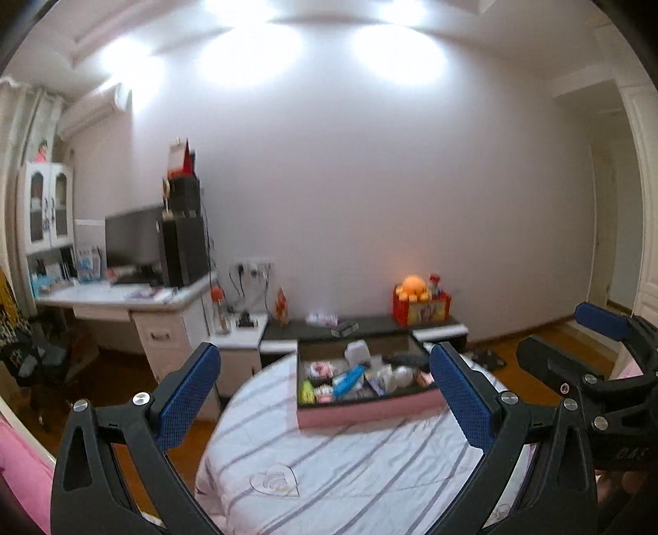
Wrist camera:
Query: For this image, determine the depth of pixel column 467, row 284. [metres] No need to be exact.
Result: 1.6 metres
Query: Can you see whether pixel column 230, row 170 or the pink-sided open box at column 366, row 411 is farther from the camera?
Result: Pixel column 230, row 170
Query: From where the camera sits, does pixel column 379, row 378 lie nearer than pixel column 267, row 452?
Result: Nope
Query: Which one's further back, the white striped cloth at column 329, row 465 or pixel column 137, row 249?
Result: Pixel column 137, row 249
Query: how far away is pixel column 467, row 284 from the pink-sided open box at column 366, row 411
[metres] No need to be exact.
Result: 1.6 metres
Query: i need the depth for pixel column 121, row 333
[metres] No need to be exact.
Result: 1.6 metres
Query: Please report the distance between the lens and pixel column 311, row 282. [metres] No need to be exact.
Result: 1.5 metres
